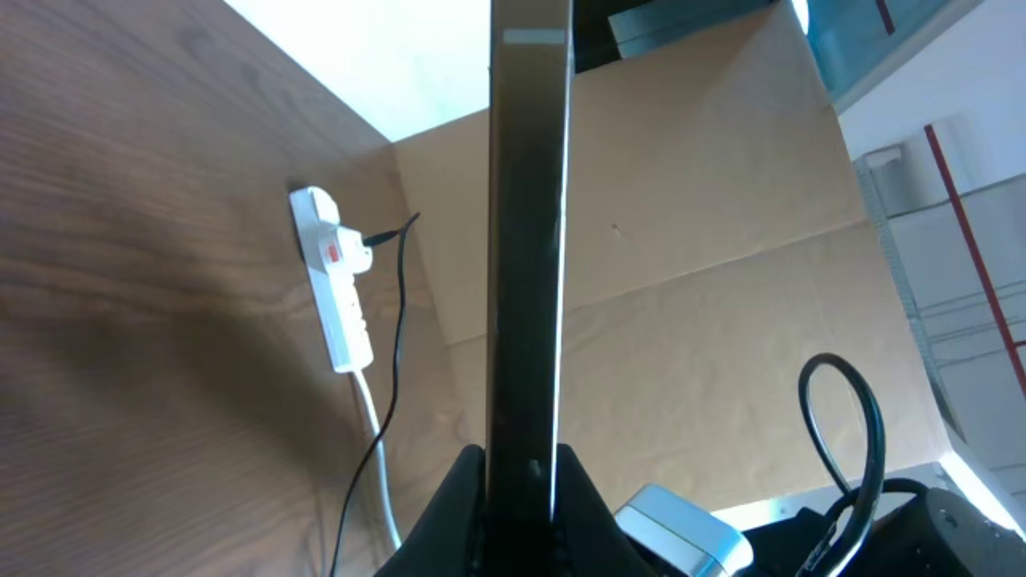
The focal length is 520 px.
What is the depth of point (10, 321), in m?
0.258
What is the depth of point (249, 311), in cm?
44.4
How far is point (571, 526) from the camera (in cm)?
6.5
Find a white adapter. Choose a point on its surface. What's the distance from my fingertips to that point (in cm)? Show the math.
Where the fingertips would meet: at (511, 473), depth ≈ 9.5 cm
White adapter: at (337, 255), depth ≈ 54.3 cm
Forward = object depth - fingertip depth = 54.3 - 9.5 = 44.8 cm
Right of the fingertips ≈ -18.6 cm
Down from the fingertips ≈ -6.9 cm
Total distance = sqrt(forward^2 + right^2 + down^2) = sqrt(44.8^2 + (-18.6)^2 + (-6.9)^2) = 49.0 cm
